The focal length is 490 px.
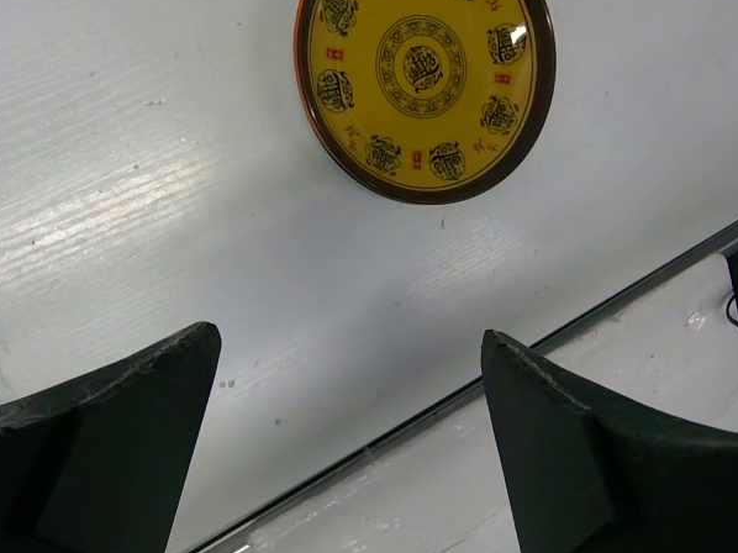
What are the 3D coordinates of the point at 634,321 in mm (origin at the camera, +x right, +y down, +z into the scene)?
(198, 34, 359)

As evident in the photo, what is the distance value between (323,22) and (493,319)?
20.7cm

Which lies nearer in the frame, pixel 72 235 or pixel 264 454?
pixel 72 235

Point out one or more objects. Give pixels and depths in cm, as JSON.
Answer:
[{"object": "rail", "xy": [564, 335], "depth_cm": 34.7}, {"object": "golden plate", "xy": [425, 82], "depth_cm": 27.2}]

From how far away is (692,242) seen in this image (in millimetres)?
368

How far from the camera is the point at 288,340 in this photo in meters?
0.289

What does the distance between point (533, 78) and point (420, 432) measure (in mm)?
231

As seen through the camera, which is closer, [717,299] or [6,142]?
[6,142]

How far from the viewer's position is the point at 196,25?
0.815 feet

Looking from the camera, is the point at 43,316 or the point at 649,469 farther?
the point at 43,316

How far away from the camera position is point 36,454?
6.9 centimetres

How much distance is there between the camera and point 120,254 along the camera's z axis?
0.255 metres

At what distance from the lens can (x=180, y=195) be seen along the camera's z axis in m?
0.259

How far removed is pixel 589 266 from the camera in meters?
0.344

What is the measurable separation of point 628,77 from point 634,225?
4.00 inches

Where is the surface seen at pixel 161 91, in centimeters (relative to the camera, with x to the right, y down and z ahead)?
(-10.7, -9.5, 24.9)

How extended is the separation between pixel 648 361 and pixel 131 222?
0.370m

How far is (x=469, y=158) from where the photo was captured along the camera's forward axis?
0.283 metres
